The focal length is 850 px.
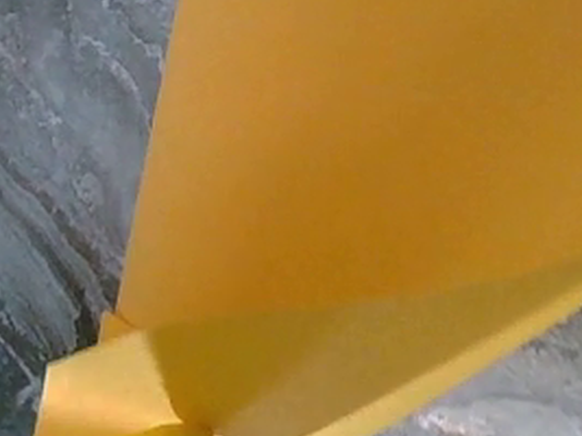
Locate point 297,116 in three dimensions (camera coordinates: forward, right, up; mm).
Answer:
(120, 1, 14)

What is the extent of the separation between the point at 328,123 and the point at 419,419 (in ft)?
0.142

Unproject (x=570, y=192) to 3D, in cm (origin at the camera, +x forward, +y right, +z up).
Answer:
(9.9, 3.3, 0.3)

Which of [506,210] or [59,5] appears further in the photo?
[59,5]

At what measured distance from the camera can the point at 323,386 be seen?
123mm

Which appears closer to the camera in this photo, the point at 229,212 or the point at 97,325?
the point at 229,212

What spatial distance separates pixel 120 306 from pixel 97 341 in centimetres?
1.1

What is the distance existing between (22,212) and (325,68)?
0.073m

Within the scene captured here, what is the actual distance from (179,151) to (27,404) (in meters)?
0.068

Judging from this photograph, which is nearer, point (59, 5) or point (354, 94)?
point (354, 94)

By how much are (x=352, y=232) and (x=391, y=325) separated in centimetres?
1.4

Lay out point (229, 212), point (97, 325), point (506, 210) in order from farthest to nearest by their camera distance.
point (97, 325) → point (229, 212) → point (506, 210)

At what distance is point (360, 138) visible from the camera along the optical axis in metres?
0.114

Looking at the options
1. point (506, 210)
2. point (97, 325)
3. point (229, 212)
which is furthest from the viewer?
point (97, 325)

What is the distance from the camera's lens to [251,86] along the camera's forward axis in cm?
12.3

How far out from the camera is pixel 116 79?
140mm

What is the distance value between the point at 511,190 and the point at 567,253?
0.034ft

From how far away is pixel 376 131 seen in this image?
0.370ft

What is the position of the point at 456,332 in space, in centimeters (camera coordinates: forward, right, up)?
(11.2, 2.2, -1.5)

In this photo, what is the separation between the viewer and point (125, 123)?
141mm

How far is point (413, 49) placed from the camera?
0.106 metres

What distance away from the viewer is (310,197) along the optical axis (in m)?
0.122

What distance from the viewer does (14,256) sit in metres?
0.167
